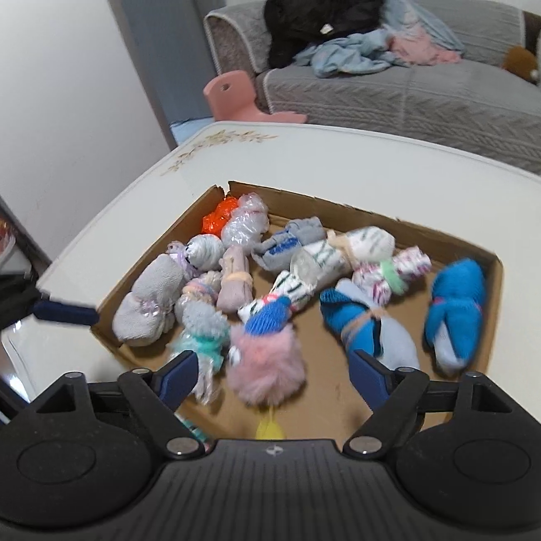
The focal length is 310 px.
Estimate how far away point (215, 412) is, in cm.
23.1
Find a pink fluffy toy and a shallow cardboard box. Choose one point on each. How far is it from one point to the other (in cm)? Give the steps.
Pink fluffy toy: at (265, 371), depth: about 20.2 cm
Shallow cardboard box: at (328, 408), depth: about 21.9 cm
Difference across the image: about 5.9 cm
Depth difference = 21.9 - 20.2 = 1.7 cm
Total distance = sqrt(difference across the image^2 + depth difference^2) = sqrt(5.9^2 + 1.7^2) = 6.1 cm
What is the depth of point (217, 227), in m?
0.321
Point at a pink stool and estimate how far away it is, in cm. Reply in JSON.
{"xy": [230, 94], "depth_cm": 100.9}
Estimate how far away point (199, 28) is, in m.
1.386
